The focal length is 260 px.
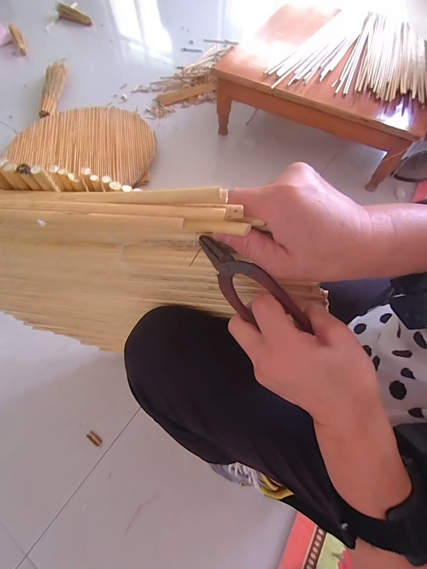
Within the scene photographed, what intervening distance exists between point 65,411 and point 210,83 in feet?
4.45

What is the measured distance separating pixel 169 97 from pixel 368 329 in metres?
1.25

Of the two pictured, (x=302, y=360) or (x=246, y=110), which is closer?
(x=302, y=360)

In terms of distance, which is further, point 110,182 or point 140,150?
point 140,150

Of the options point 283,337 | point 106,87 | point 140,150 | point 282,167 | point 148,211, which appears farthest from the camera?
point 106,87

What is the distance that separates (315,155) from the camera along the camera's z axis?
1.07 metres

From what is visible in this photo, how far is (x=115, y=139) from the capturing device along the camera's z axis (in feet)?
3.34

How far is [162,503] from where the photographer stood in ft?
1.79

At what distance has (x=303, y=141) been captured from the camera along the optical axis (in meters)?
1.05

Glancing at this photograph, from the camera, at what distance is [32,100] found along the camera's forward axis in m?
1.26

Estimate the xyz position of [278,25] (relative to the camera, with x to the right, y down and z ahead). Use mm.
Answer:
(307, -1220, 1223)

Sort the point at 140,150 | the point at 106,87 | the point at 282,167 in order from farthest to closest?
the point at 106,87 > the point at 282,167 > the point at 140,150

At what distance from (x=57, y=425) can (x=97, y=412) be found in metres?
0.09

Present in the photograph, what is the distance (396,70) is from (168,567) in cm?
140.7

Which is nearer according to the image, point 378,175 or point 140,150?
point 378,175

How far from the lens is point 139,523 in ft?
1.75

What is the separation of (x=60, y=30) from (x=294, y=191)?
200.3 centimetres

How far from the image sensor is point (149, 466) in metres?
0.57

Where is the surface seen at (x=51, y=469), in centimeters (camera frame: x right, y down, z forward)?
(-35.7, 40.7, 57.2)

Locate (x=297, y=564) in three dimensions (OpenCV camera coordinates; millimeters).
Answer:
(174, 579, 537)

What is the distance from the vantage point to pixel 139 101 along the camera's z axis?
45.45 inches

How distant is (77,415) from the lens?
0.61m

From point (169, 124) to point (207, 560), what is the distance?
4.434 feet
